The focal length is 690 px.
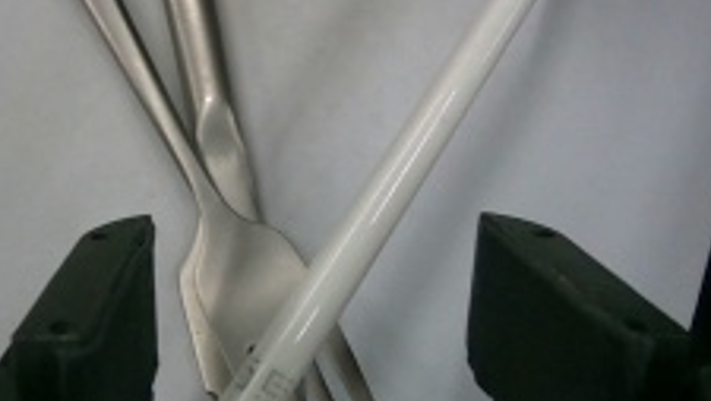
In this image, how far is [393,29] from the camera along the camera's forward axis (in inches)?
6.31

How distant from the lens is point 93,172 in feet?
0.476

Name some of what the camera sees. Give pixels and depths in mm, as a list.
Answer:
- metal knife [222,137]: 148 mm
- metal fork [244,269]: 141 mm
- white chopstick [380,203]: 92 mm

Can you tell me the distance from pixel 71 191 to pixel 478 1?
102 mm

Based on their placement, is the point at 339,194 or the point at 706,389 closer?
the point at 706,389

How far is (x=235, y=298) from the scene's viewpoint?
0.139 m

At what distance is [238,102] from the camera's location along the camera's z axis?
0.501ft

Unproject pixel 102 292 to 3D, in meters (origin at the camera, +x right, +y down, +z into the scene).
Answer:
(-0.029, 0.011, 0.075)

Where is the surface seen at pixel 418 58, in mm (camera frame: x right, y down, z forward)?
(14, -32, 160)

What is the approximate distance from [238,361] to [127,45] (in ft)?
0.242

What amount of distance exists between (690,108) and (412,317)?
3.13 inches

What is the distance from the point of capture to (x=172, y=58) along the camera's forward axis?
150 mm

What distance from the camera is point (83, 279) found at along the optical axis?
79mm

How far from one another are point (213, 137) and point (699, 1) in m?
0.117

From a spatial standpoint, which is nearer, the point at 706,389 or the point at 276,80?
the point at 706,389

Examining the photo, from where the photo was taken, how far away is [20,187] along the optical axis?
14.2cm

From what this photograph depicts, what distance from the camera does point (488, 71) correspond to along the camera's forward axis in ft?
0.405

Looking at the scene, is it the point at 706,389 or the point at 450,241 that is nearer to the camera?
the point at 706,389
